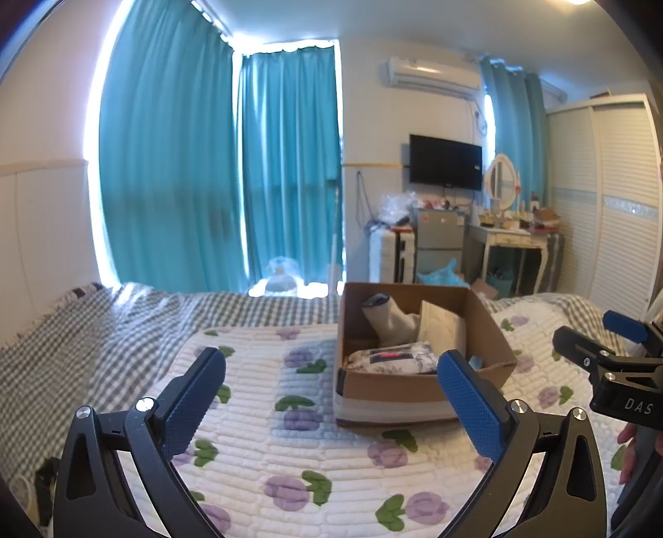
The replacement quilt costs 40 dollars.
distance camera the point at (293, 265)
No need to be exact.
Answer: Looks like 2.1 metres.
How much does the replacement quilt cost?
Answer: 40 dollars
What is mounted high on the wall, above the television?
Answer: It is a white air conditioner.
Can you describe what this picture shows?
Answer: Black gripper jaws with blue pads reach over a bed with a floral quilt and a box of items, in a bedroom with teal curtains, a television and a white wardrobe.
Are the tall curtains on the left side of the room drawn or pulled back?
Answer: Drawn
